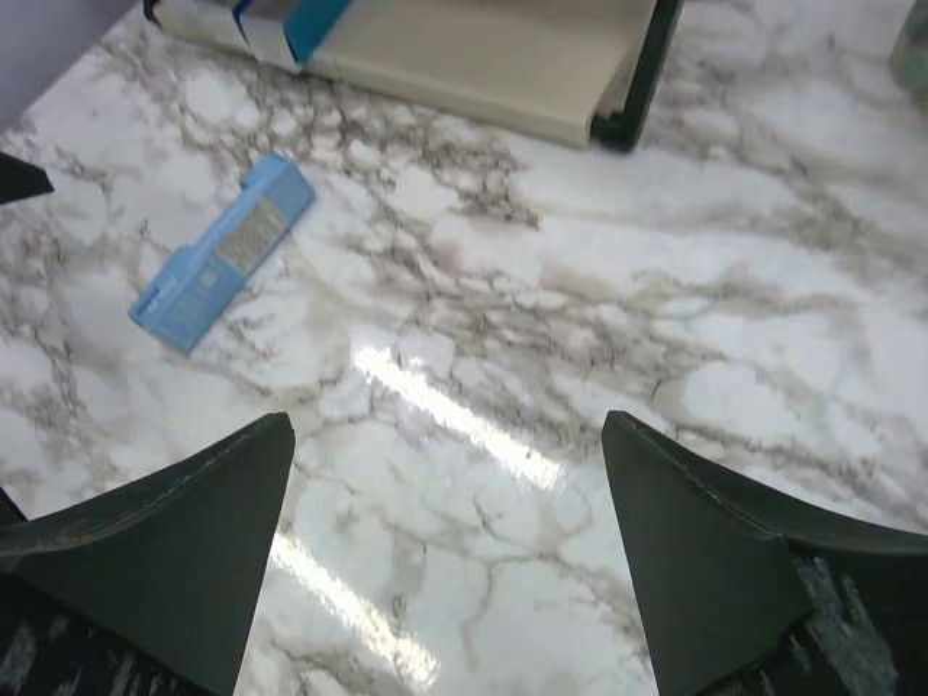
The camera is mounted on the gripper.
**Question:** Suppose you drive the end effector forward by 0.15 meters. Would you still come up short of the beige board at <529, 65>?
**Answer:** Yes.

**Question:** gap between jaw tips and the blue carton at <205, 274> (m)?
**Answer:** 0.326 meters.

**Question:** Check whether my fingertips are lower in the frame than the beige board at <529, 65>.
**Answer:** Yes.

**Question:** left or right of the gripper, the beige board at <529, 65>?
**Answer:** Right.

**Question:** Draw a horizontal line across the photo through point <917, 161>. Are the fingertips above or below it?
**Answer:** Below.

